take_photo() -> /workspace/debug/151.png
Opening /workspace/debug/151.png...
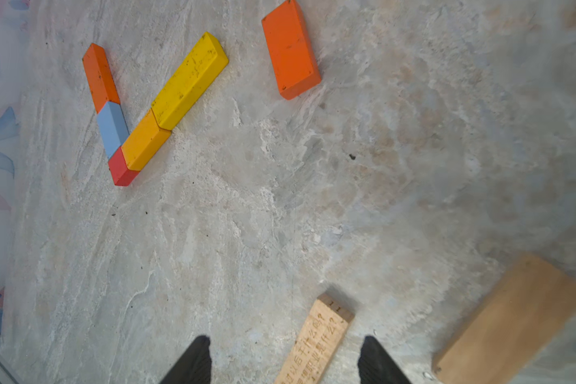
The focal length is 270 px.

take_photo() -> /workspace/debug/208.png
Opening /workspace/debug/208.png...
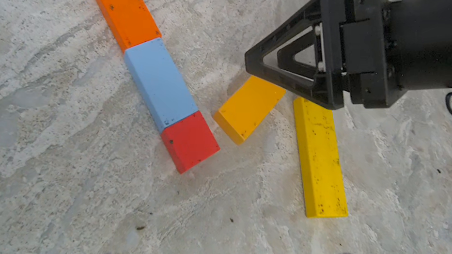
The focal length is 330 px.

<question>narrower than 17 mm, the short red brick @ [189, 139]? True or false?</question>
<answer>false</answer>
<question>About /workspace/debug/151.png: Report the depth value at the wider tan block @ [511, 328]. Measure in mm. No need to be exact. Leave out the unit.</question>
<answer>132</answer>
